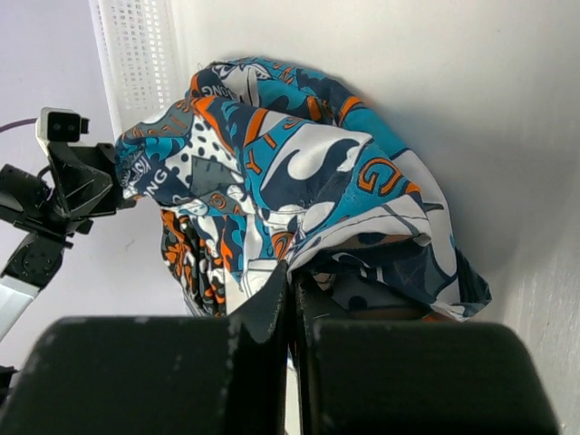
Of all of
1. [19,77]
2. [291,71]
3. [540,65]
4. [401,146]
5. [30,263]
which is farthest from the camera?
[19,77]

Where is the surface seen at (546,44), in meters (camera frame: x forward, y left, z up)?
(0.127, -0.092, 0.064)

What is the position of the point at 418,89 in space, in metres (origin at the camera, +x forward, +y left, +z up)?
(0.180, -0.063, 0.067)

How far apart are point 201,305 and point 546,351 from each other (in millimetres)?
587

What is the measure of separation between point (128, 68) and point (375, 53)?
0.528 m

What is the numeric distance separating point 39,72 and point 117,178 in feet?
1.591

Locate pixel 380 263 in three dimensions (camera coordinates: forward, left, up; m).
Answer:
(0.155, -0.038, -0.019)

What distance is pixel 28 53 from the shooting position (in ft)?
2.396

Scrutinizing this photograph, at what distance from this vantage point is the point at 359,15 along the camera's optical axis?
206mm

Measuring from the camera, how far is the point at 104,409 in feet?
0.118

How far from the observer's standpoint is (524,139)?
14.0 cm

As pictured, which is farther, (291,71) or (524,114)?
(291,71)

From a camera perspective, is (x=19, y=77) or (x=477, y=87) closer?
(x=477, y=87)

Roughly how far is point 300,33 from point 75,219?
43.2 centimetres

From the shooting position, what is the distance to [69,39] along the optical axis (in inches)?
29.82

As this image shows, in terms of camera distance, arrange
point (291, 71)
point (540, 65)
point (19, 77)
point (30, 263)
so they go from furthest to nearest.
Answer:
point (19, 77) → point (30, 263) → point (291, 71) → point (540, 65)

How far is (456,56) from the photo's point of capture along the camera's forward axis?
158 millimetres

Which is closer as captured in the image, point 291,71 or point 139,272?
point 291,71

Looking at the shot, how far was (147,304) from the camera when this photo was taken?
98.0 centimetres

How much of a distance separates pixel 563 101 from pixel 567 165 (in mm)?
23

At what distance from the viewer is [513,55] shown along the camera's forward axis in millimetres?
138

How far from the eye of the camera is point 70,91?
78.0 cm

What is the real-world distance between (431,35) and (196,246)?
1.693 feet
